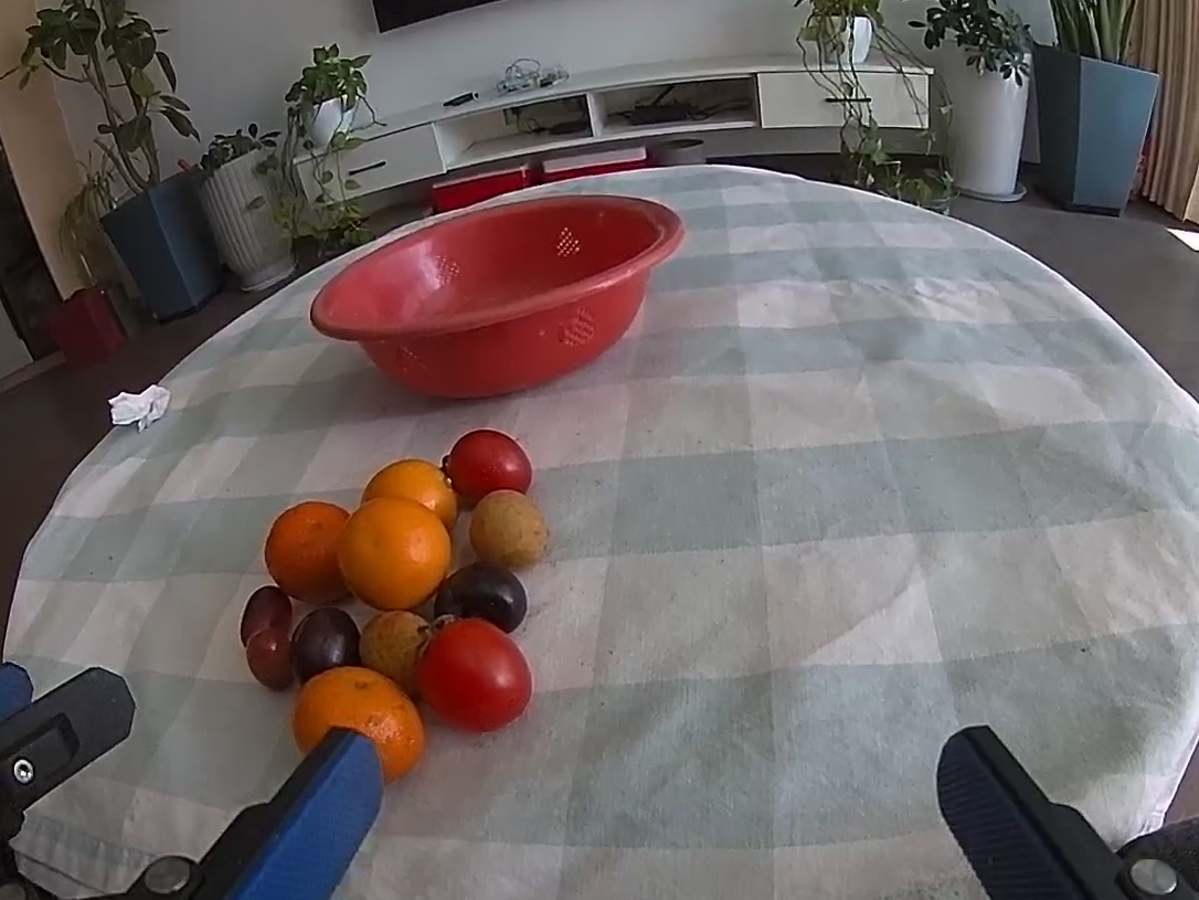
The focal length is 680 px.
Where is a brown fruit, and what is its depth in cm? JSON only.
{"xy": [510, 537], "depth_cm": 22.5}
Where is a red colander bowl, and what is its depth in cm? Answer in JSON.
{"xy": [559, 258], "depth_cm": 39.5}
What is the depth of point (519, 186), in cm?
200.3
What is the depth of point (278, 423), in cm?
34.0
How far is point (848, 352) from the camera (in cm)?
31.4
